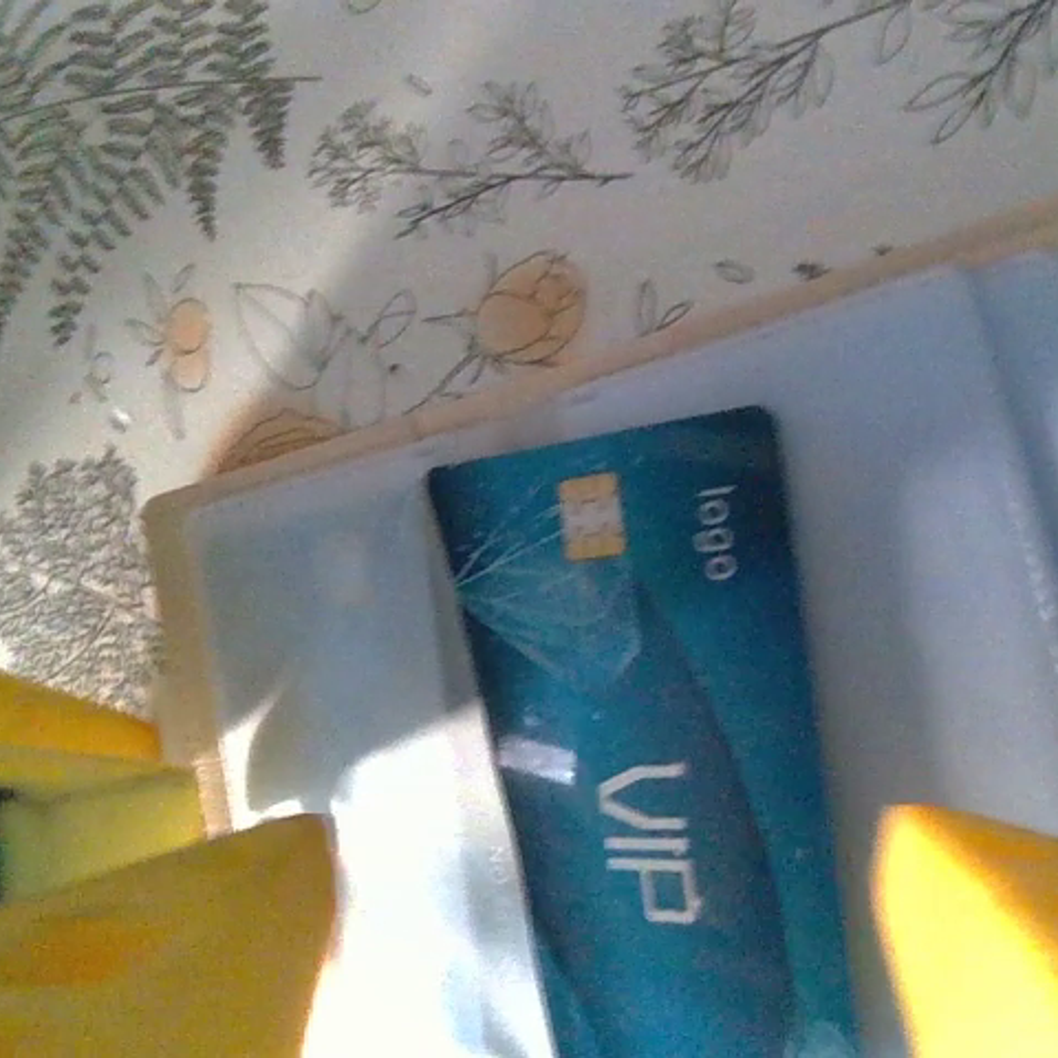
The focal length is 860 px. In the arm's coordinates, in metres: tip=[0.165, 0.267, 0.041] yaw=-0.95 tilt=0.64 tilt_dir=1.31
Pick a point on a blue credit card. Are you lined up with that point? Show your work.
Blue credit card: pixel (640, 728)
Where the gripper would land if lowered vertically: (677, 808)
Gap right in the picture ≈ -0.004 m
Gap up in the picture ≈ 0.009 m
Picture right, in the arm's axes = (cos(yaw), sin(yaw)) = (cos(-0.95), sin(-0.95)) = (0.582, -0.813)
Picture up, in the arm's axes = (-sin(yaw), cos(yaw)) = (0.813, 0.582)
Move = gap right * picture right + gap up * picture up = -0.004 * (0.582, -0.813) + 0.009 * (0.813, 0.582) = (0.005, 0.008) m
Target = tip + move = (0.165, 0.267) + (0.005, 0.008) = (0.170, 0.275) m
Distance to move = sqrt(0.005^2 + 0.008^2) = 0.009 m
Lined up (within 0.02 m)? 0.009 < 0.02, so yes
